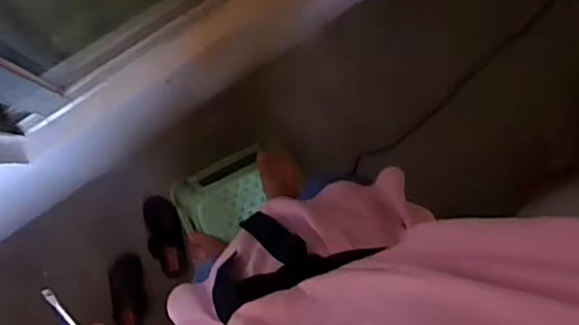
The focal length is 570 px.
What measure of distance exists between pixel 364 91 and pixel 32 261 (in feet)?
3.91

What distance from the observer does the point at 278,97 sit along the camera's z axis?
5.734ft

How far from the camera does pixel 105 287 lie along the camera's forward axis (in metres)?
1.92

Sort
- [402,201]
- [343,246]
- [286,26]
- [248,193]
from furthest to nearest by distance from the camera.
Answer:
[286,26], [248,193], [402,201], [343,246]

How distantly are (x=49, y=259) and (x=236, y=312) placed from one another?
1.54m

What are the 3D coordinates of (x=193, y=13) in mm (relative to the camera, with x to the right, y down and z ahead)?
(-172, -267, 1009)

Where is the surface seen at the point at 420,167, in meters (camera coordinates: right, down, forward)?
(0.166, 0.006, 0.715)

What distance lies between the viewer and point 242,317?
498 mm

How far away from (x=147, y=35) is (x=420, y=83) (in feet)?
2.39

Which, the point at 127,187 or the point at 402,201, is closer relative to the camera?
the point at 402,201

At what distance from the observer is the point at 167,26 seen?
1014 mm

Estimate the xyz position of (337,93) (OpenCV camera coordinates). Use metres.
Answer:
(0.133, -0.192, 1.575)

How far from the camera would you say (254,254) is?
2.062ft

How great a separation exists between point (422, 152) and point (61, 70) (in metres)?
0.62

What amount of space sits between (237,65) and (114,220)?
65.8 centimetres

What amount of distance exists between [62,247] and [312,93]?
960mm

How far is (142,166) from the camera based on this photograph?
1.83 m

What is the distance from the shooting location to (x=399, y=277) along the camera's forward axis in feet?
1.46

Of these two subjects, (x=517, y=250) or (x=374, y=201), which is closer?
(x=517, y=250)

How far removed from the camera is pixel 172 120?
5.827ft

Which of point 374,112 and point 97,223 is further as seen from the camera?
point 97,223

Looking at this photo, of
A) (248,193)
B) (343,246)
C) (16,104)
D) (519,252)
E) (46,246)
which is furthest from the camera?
(46,246)

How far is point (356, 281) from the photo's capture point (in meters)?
0.47
